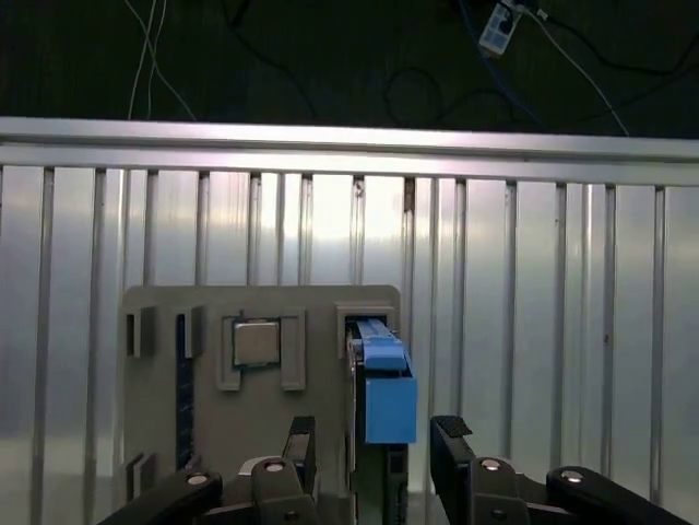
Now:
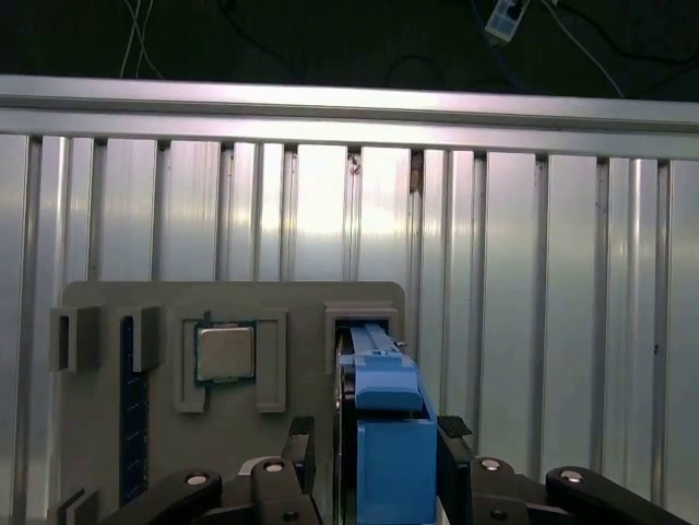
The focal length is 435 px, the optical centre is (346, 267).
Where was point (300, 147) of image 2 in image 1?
[315, 176]
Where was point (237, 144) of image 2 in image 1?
[263, 174]
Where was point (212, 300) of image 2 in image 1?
[245, 300]
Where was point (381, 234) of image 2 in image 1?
[380, 246]
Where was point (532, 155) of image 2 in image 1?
[503, 181]
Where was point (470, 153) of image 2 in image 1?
[452, 180]
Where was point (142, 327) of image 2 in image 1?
[192, 323]
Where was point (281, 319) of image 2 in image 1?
[300, 316]
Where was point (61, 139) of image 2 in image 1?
[121, 171]
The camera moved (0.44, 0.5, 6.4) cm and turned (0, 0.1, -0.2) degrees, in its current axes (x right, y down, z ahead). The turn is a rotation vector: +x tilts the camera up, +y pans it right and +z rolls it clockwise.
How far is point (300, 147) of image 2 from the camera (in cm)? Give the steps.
Match in image 1: (315, 176)
Lens distortion: small
Corrected for the turn = (315, 176) rotated by (0, -0.1, 0.2) degrees = (315, 176)
Parallax in y = 176 - 147 = 29 px
Pixels from centre = 176 - 267 = -91 px
Depth = (focal length * move down - pixels from centre * move ahead) / parallax = (435 * 0.5 - (-91) * 6.4) / 29 = (217.5 - (-582.4)) / 29 = 799.9 / 29 = 27.6 cm
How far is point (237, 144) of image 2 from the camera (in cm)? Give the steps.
Match in image 1: (263, 174)
Lens distortion: small
Corrected for the turn = (263, 174) rotated by (0, -0.1, 0.2) degrees = (263, 174)
Parallax in y = 174 - 144 = 30 px
Pixels from centre = 174 - 267 = -93 px
Depth = (focal length * move down - pixels from centre * move ahead) / parallax = (435 * 0.5 - (-93) * 6.4) / 30 = (217.5 - (-595.2)) / 30 = 812.7 / 30 = 27.1 cm
